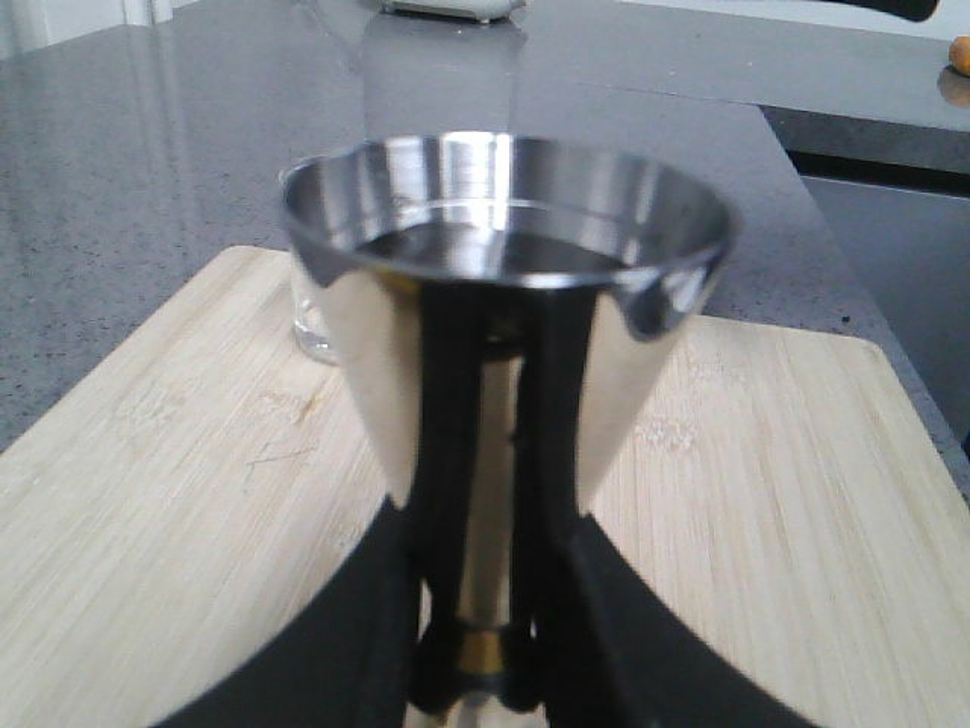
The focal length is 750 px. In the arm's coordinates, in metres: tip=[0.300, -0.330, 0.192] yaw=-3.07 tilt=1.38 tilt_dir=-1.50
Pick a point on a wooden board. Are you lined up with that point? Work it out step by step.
Wooden board: at (190, 493)
Where the gripper would land if lowered straight down: below the picture
Error right in the picture ≈ -0.076 m
Error up in the picture ≈ 0.070 m
Picture right, in the arm's axes = (cos(yaw), sin(yaw)) = (cos(-3.07), sin(-3.07)) = (-0.997, -0.072)
Picture up, in the arm's axes = (-sin(yaw), cos(yaw)) = (0.072, -0.997)
Move = error right * picture right + error up * picture up = -0.076 * (-0.997, -0.072) + 0.070 * (0.072, -0.997) = (0.081, -0.064) m
Target = tip + move = (0.300, -0.330) + (0.081, -0.064) = (0.381, -0.394) m
Length of the move = sqrt(0.081^2 + (-0.064)^2) = 0.103 m
Lined up (within 0.02 m)? 0.103 >= 0.02, so no
